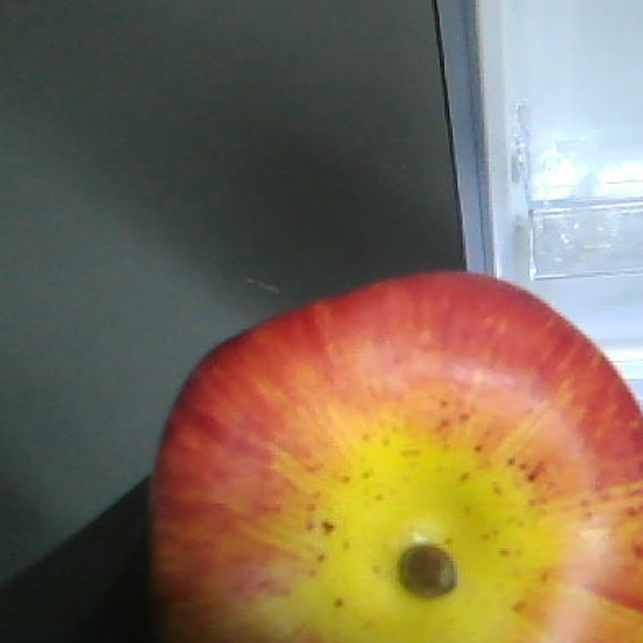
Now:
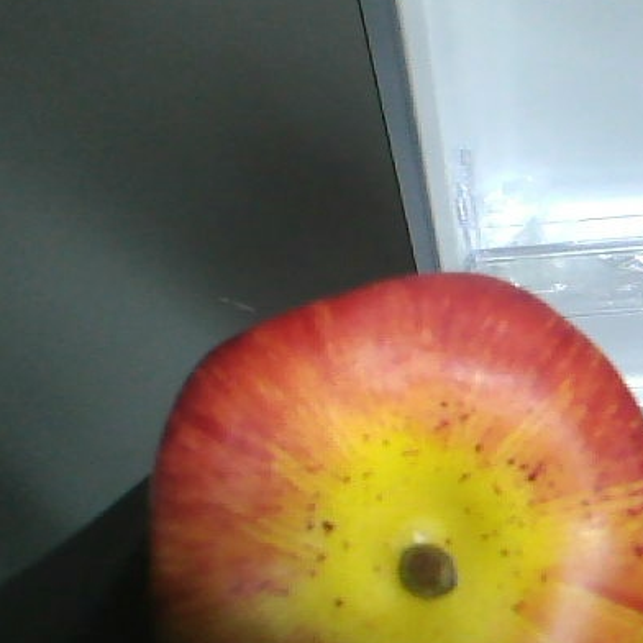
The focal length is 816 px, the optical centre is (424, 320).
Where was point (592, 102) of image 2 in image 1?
out of view
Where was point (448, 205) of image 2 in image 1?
[507, 161]
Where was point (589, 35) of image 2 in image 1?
out of view
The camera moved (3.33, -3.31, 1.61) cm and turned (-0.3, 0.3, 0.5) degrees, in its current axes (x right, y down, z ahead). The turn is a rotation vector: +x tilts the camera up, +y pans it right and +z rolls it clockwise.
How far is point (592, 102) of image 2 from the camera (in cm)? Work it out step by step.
Same point in image 1: out of view, so can't triangulate
Estimated depth ≈ 46.5 cm
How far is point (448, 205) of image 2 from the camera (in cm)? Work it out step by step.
Same point in image 1: (507, 161)
Lens distortion: small
Corrected for the turn = (507, 161) rotated by (0.3, -0.3, -0.5) degrees = (501, 156)
Disparity in x = 501 - 448 = 53 px
Pixels from centre = 501 - 424 = 77 px
Depth = (focal length · move right - pixels from centre · move ahead) / disparity = (816 · 3.33 - 77 · 1.61) / 53 = (2717.28 - 123.97) / 53 = 2593.31 / 53 = 48.9 cm
